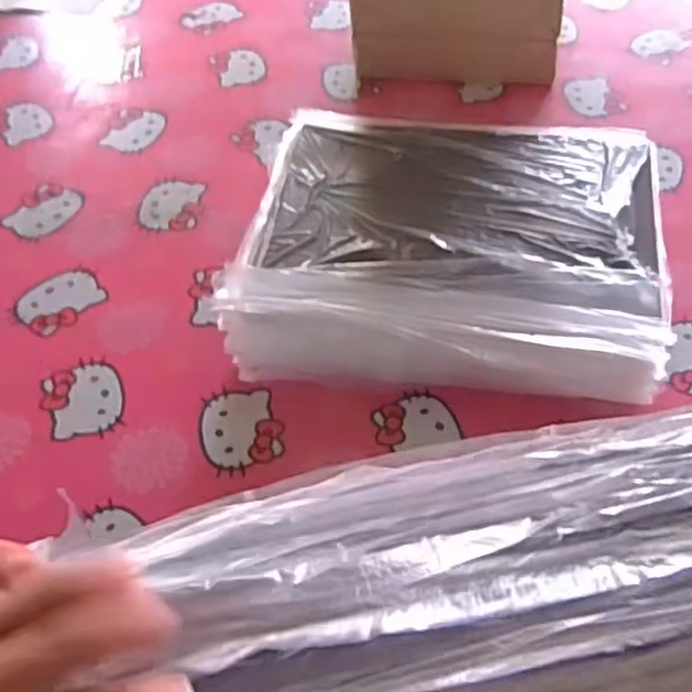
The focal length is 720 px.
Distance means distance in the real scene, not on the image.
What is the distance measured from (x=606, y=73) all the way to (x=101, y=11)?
72.1 cm

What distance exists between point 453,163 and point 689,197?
27.7cm

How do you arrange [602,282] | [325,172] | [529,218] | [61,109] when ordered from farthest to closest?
[61,109] > [325,172] > [529,218] > [602,282]

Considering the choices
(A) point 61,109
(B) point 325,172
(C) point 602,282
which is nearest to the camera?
(C) point 602,282

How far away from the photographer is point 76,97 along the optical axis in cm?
98.5

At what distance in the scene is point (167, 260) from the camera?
2.675 feet

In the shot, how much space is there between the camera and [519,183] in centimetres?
71.9

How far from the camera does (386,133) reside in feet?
2.565

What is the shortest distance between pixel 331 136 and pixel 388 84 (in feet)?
0.660

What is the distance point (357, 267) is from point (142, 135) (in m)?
0.419

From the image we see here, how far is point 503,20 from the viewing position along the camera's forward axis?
2.796ft

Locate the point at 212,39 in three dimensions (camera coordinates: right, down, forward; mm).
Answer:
(-175, -427, 1038)

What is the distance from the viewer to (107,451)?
69.0cm

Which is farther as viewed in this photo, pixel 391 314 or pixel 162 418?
pixel 162 418

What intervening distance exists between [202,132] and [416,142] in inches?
11.96

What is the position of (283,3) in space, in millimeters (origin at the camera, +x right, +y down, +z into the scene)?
(-83, -500, 1073)

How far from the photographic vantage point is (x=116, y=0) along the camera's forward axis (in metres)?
1.105

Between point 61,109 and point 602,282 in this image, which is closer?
point 602,282

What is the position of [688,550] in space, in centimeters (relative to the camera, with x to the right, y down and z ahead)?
(9.6, 5.7, 18.9)

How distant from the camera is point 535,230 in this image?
2.243ft

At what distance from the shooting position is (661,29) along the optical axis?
0.955m
